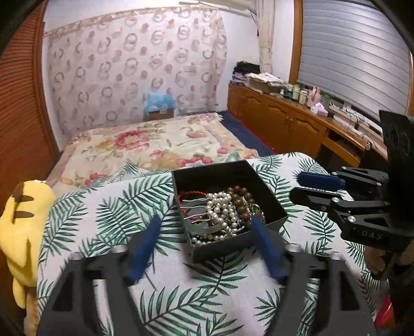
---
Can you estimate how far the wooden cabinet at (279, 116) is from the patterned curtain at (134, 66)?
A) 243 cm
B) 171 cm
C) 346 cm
B)

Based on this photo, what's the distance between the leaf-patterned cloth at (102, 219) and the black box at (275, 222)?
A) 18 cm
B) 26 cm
B)

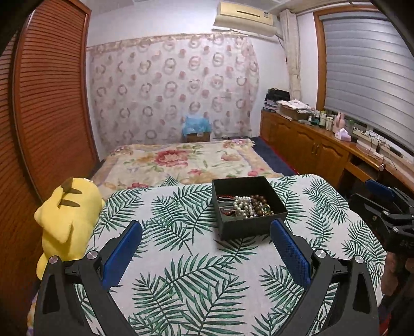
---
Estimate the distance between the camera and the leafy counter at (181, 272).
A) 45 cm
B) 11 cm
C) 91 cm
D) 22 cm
D)

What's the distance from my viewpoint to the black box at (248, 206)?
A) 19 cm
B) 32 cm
B)

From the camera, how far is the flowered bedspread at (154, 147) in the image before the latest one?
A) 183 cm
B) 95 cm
B)

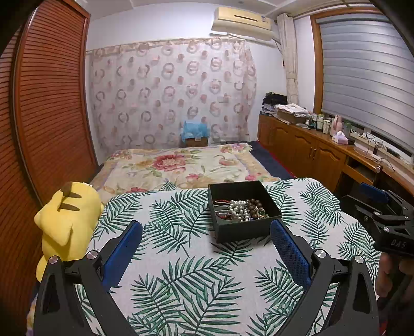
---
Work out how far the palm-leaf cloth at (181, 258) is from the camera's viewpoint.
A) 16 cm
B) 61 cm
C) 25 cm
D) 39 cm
C)

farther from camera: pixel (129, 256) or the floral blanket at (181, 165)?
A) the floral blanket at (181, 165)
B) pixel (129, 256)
A)

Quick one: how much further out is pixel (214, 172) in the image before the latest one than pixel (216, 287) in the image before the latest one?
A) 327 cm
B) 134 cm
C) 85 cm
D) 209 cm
C)

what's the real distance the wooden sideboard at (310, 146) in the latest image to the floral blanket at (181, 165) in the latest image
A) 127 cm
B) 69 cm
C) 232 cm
A)

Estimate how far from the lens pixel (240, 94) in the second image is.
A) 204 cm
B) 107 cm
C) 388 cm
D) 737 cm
A)

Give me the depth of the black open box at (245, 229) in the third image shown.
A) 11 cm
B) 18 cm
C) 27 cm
C)

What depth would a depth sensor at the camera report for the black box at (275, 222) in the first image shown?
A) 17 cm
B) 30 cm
A)

